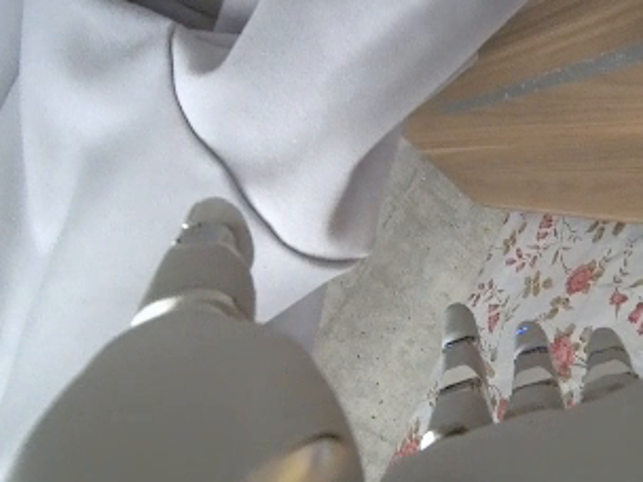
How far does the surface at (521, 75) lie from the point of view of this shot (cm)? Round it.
Somewhere near 50 cm.
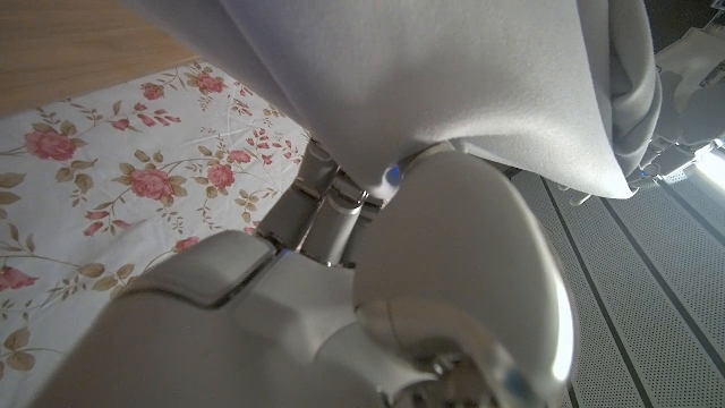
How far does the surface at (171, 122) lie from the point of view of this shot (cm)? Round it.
Somewhere near 49 cm.
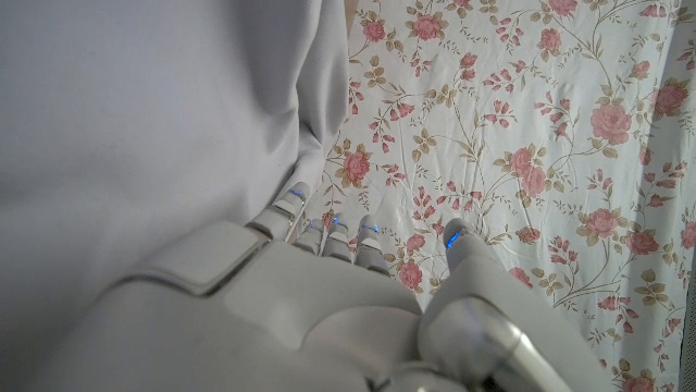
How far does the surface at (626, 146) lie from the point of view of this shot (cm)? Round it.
Somewhere near 52 cm.
